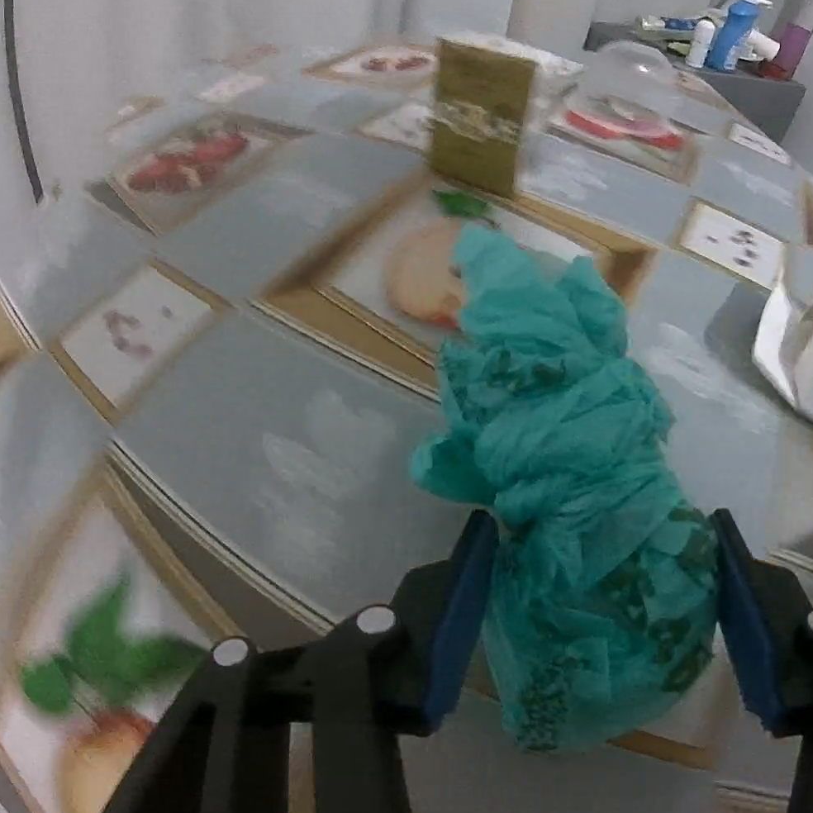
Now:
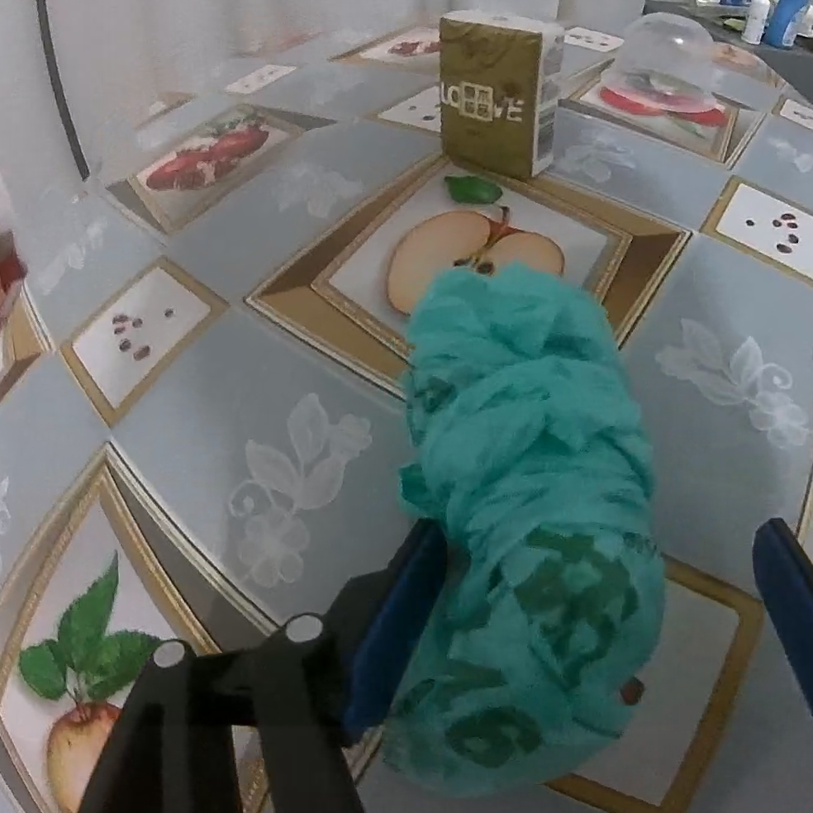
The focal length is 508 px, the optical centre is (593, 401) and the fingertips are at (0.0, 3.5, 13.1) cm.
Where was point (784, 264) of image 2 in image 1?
[744, 276]
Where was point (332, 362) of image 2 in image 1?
[347, 360]
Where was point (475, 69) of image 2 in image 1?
[469, 90]
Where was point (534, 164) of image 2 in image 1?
[516, 181]
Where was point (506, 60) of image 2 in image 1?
[501, 83]
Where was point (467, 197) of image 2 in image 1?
[455, 211]
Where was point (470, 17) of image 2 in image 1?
[466, 40]
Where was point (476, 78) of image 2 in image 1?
[469, 99]
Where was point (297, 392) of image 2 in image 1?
[313, 388]
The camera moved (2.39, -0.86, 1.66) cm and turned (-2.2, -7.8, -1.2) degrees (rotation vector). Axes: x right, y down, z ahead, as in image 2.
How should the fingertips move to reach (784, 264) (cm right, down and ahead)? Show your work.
Same point in image 1: (744, 276)
Lens distortion: too large to triangulate
Depth ≈ 21.2 cm
Right of the camera ≈ 8.6 cm
Down from the camera ≈ -6.2 cm
From the fingertips = (right, down, depth) − fingertips = (8.6, -6.2, 21.2) − (0.0, 3.5, 13.1) = (8.6, -9.7, 8.1) cm
Between the fingers? no
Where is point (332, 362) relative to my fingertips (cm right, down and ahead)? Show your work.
Same point in image 1: (347, 360)
Lens distortion: noticeable, but triangulation still works here
With the camera's turn undone = (347, 360) rotated by (2.2, 7.8, 1.2) degrees = (428, 339)
Shift in x = 428 − 332 = 96 px
Pixels from centre = 428 − 593 = -165 px
Depth = (focal length × move right − pixels from centre × move ahead) ÷ shift = (508 × 2.39 − (-165) × 1.66) ÷ 96 = (1214.12 − (-273.9)) ÷ 96 = 1488.02 ÷ 96 = 15.5 cm
Right of the camera ≈ -8.8 cm
Down from the camera ≈ -1.3 cm
From the fingertips = (right, down, depth) − fingertips = (-8.8, -1.3, 15.5) − (0.0, 3.5, 13.1) = (-8.8, -4.8, 2.4) cm
Between the fingers? no
